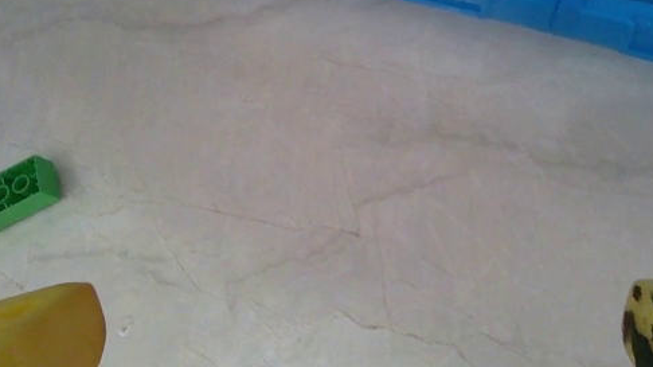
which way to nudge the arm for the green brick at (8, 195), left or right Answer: Left!
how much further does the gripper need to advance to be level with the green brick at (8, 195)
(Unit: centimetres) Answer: 23.2cm more.
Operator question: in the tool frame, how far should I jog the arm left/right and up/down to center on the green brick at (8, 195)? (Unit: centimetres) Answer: The gripper should go 24.3cm left and 14.2cm down.
